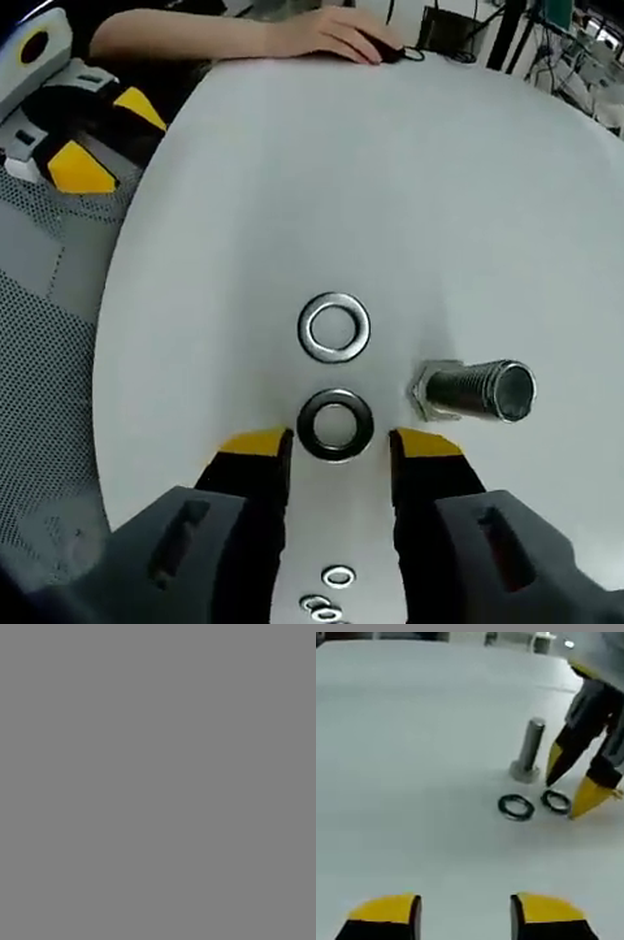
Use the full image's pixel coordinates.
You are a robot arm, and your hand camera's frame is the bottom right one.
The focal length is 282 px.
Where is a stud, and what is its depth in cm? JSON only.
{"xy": [531, 749], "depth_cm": 28.5}
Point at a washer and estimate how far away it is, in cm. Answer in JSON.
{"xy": [557, 801], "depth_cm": 27.9}
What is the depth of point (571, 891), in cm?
18.7
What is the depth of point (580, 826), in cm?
25.0
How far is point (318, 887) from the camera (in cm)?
16.2
